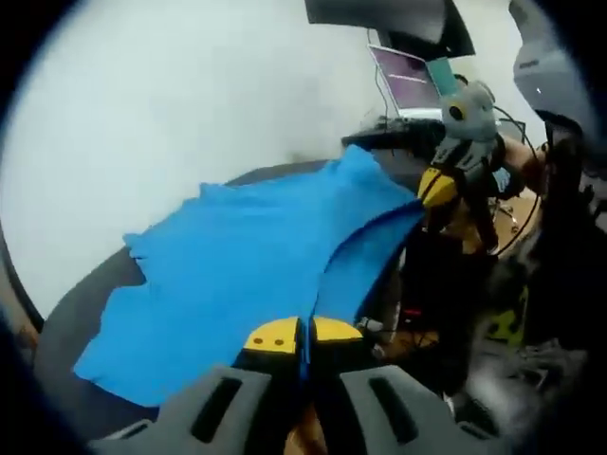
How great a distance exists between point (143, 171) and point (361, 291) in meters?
0.734

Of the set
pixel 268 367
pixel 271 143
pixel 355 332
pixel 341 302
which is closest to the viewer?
pixel 268 367

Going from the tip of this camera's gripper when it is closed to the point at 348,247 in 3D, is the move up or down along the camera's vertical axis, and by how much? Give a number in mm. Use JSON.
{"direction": "up", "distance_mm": 31}

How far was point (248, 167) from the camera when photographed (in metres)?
0.824

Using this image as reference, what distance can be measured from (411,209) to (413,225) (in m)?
0.023

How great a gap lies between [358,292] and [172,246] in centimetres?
29.7

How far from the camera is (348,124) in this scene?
4.347 feet

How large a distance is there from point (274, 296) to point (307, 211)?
0.148m

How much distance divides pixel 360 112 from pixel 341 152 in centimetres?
48.5

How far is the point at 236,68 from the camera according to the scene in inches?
25.51

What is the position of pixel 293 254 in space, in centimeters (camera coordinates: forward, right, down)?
(19.2, -1.3, 2.6)

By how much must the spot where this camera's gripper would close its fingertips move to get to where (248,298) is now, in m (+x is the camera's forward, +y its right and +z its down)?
(0.026, -0.044, 0.006)

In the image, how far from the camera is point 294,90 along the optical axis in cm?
90.9

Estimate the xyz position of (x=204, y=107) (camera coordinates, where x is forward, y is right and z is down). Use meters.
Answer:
(0.608, -0.403, -0.470)

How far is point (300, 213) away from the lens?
0.274 m

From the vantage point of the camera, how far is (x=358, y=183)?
30.7 cm

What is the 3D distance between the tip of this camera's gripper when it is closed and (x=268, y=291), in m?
0.040

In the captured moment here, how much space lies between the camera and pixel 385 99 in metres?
1.630

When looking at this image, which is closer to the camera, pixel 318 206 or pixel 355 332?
pixel 355 332

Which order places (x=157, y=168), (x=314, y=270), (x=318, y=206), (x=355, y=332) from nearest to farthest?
(x=355, y=332), (x=314, y=270), (x=318, y=206), (x=157, y=168)

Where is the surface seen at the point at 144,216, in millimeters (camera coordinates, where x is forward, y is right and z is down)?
(524, -561, -38)

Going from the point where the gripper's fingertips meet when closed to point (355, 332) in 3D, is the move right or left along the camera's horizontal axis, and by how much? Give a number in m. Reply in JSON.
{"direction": "right", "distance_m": 0.027}

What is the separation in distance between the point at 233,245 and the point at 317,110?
1117 millimetres

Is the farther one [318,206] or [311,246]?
[318,206]

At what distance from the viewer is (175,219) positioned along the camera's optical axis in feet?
1.451

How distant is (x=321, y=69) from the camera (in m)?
1.022

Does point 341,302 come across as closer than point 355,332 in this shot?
No
